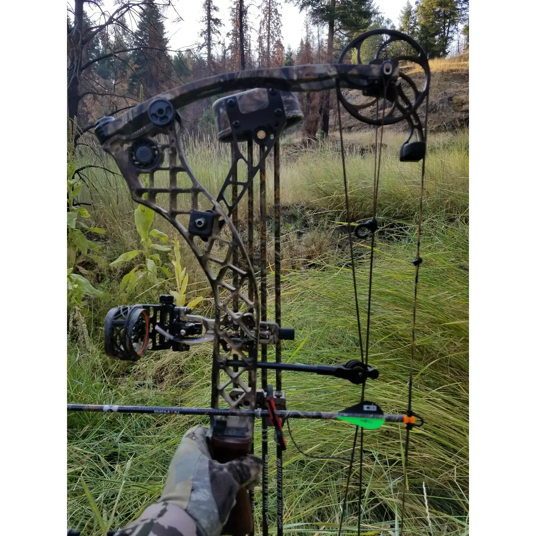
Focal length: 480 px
How much is the width of the carbon arrow shaft near x=222, y=411?
about 0.006 meters
What would a ruler say the green fletching vane is, lengthwise?
about 0.049 meters
